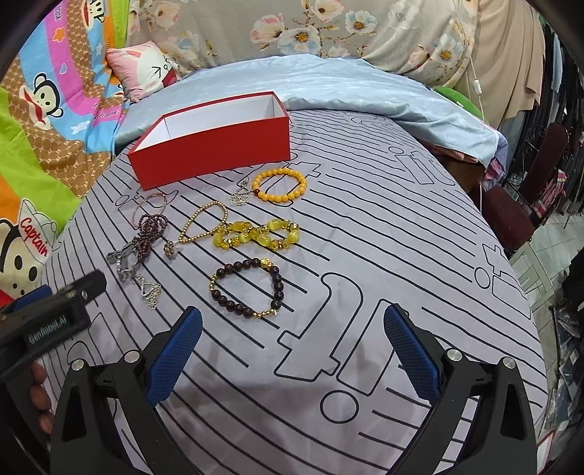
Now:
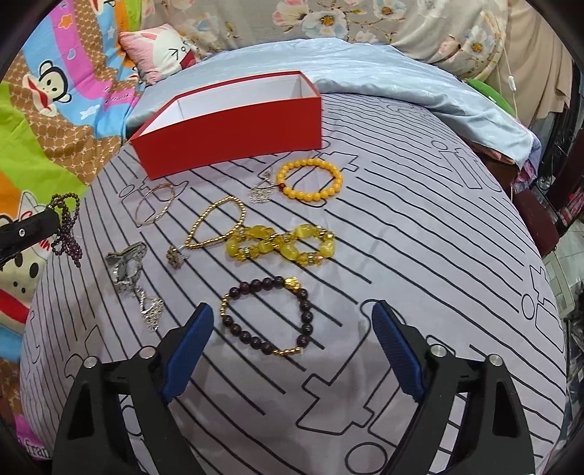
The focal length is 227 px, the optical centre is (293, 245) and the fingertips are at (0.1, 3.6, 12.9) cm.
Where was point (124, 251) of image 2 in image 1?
[123, 248]
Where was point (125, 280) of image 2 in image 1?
[126, 270]
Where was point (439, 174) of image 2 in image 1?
[393, 174]
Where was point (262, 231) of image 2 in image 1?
[241, 225]
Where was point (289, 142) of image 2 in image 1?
[262, 155]
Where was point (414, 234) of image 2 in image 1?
[367, 222]
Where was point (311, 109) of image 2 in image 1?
[281, 127]
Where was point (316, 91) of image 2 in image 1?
[285, 111]
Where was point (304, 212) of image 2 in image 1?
[275, 210]
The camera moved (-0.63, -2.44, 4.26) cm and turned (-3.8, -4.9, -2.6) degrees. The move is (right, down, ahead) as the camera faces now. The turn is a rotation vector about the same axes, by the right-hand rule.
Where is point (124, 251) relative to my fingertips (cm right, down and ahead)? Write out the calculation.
In image 1: (123, 248)
Lens distortion: too large to triangulate
Depth by eye: about 17.9 cm
Right of the camera: about -16.8 cm
Down from the camera: about 0.6 cm
Offset = (right, down, depth) - fingertips = (-16.8, 0.6, 17.9) - (0.1, 3.6, 12.9) = (-16.9, -3.0, 5.0) cm
Between the fingers? no
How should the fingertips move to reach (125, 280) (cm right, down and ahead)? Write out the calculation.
In image 1: (126, 270)
Lens distortion: too large to triangulate
Depth by eye: about 16.3 cm
Right of the camera: about -15.3 cm
Down from the camera: about 3.2 cm
Offset = (right, down, depth) - fingertips = (-15.3, 3.2, 16.3) - (0.1, 3.6, 12.9) = (-15.4, -0.4, 3.4) cm
Between the fingers? no
